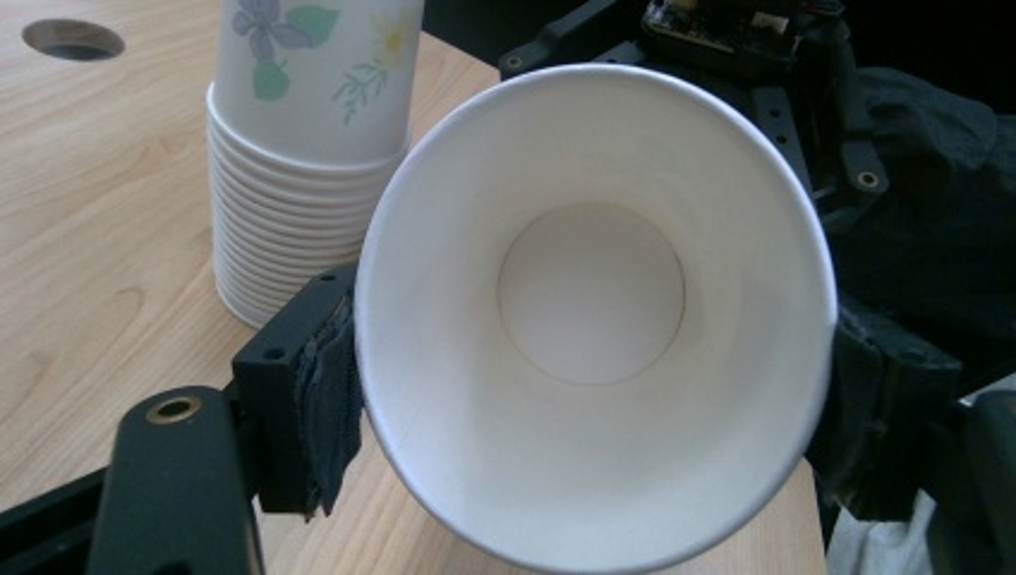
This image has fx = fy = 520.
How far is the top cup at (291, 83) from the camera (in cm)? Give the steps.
Real span ≈ 6.3 cm
Edges: (214, 83), (410, 83)
Span in pixels = 410 − 214 = 196 px
Depth = focal length × real span / span in pixels = 520 × 6.3 / 196 = 16.7 cm
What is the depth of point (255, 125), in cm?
16.7
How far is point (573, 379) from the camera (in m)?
0.14
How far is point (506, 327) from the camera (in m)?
0.15
